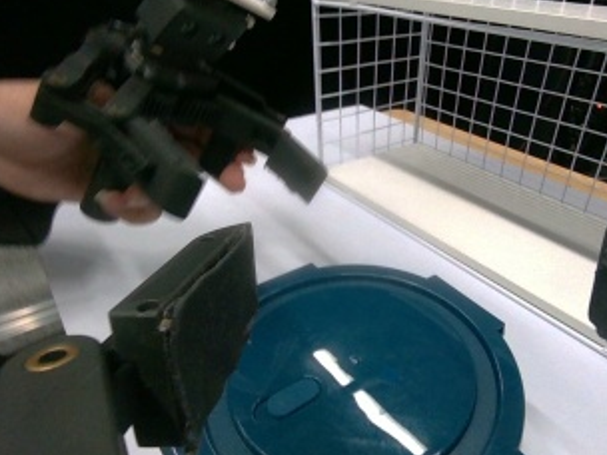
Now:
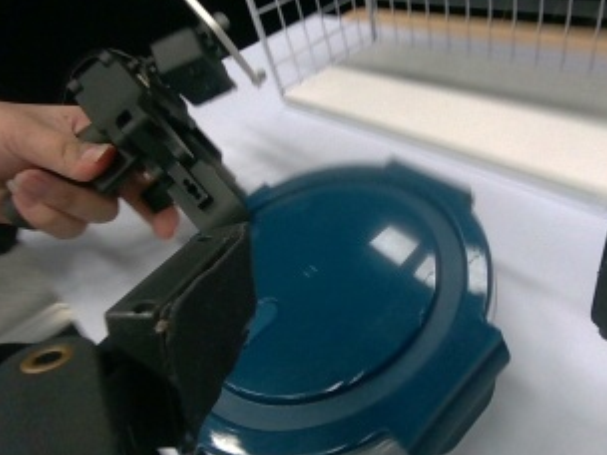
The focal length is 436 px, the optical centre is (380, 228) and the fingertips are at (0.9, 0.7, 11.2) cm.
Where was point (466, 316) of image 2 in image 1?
[499, 443]
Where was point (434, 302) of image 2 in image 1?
[469, 421]
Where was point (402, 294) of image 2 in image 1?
[438, 404]
